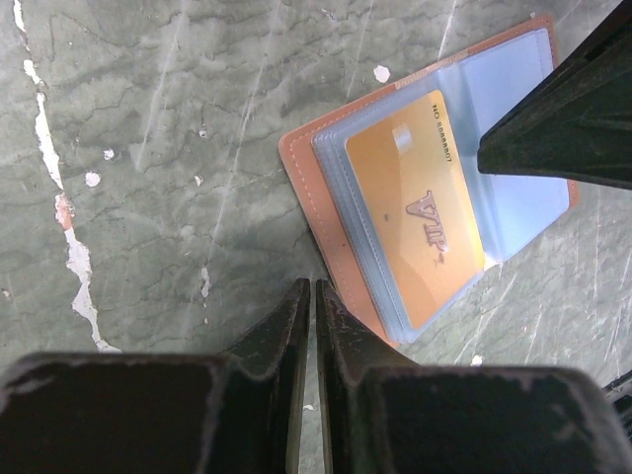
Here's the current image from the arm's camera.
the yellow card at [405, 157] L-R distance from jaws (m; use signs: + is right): 0.033
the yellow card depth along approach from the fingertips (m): 0.038
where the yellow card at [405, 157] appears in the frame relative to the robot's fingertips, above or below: above
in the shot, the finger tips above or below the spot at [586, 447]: above
